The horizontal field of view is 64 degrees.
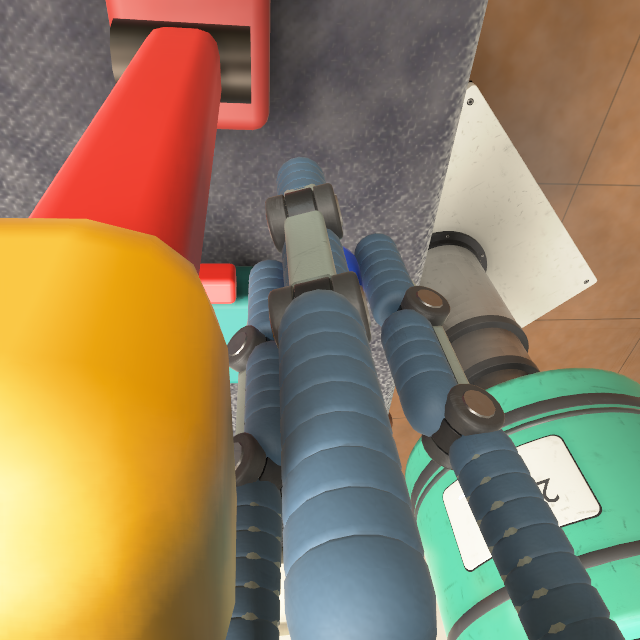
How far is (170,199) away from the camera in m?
0.115

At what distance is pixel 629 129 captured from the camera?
121.9 centimetres

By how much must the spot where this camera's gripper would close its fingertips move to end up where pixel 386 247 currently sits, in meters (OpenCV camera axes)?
(0.023, -0.004, 0.003)

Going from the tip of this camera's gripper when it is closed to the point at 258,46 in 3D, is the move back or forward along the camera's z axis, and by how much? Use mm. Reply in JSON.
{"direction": "forward", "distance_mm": 154}

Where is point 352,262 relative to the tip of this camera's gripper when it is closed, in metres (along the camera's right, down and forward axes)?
(0.011, 0.002, 0.000)

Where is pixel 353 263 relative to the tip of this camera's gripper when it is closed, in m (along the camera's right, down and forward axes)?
(0.012, 0.002, 0.001)

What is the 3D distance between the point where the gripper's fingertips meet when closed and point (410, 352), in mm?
53

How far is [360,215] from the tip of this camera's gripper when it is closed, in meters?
0.308

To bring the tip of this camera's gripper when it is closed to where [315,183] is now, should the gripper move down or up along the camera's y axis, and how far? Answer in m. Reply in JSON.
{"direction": "up", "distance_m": 0.018}

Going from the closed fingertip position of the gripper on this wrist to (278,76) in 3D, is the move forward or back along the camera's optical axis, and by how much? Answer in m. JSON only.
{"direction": "forward", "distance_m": 0.212}

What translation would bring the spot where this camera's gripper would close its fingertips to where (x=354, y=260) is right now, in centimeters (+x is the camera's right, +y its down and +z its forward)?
(1.2, 0.1, 0.3)

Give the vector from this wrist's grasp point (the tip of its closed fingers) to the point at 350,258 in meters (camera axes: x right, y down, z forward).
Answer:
(0.011, 0.000, 0.002)

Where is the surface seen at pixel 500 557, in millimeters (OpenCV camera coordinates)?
(37, 49, 105)

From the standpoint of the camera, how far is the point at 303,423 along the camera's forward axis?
2.65 inches

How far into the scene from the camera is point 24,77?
14.52 inches

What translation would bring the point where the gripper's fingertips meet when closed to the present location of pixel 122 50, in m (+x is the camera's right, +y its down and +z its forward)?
(-0.091, -0.103, 0.062)

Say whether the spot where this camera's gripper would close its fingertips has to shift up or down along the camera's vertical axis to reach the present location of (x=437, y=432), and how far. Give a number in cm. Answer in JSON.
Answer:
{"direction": "down", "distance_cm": 5.0}
